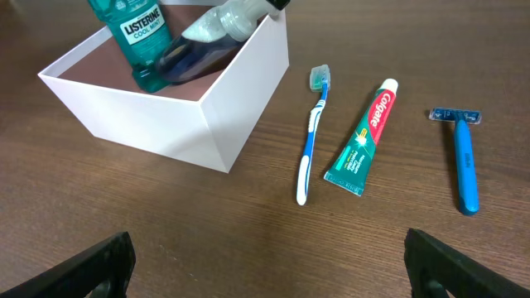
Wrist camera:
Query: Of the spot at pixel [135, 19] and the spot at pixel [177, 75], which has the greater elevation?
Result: the spot at pixel [135, 19]
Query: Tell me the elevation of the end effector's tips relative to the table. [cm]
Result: about 11.9 centimeters
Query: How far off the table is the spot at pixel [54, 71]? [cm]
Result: about 8.5 centimeters
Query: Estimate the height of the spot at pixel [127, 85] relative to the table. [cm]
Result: about 1.5 centimeters
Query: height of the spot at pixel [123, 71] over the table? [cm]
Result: about 3.4 centimeters
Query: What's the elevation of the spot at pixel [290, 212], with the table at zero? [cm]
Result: about 0.0 centimeters
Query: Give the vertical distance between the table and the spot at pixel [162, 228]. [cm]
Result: about 0.0 centimeters
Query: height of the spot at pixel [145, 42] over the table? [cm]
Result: about 6.8 centimeters
